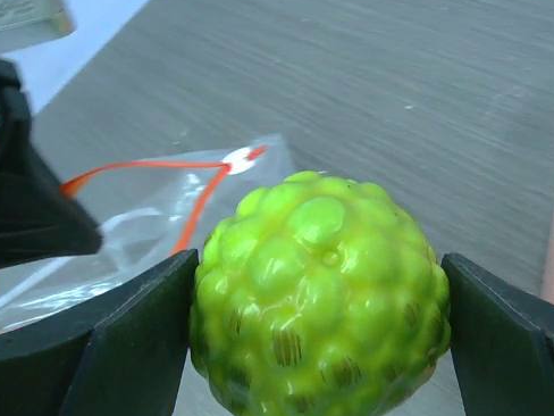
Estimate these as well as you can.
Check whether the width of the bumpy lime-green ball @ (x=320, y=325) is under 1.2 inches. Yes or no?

No.

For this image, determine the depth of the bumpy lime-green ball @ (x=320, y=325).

The image puts the bumpy lime-green ball @ (x=320, y=325) at a depth of 3.9 inches.

